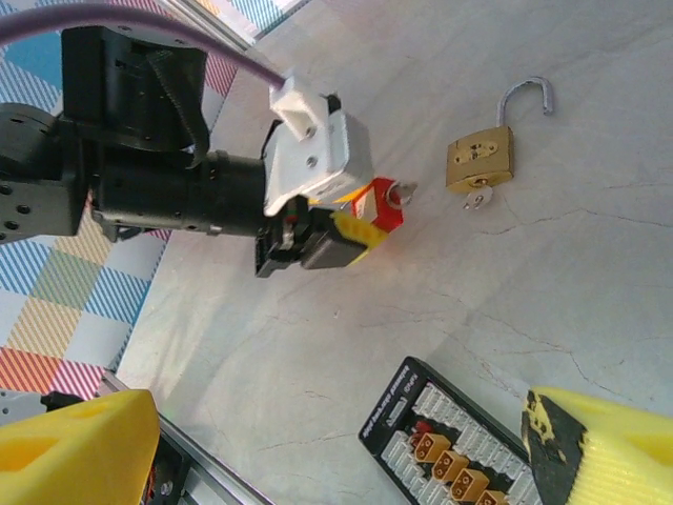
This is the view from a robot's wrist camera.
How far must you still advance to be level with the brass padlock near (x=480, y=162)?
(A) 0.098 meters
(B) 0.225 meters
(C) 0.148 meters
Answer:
B
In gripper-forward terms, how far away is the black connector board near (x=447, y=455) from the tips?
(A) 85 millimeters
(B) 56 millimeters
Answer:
A
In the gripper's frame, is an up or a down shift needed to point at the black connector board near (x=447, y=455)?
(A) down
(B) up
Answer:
A
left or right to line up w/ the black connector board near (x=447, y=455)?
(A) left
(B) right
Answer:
B
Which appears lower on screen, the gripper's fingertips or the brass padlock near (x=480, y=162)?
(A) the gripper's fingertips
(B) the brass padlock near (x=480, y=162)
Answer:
A
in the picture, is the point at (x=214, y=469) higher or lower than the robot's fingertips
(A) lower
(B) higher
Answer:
A
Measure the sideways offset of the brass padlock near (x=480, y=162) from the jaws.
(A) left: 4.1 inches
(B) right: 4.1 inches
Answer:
B
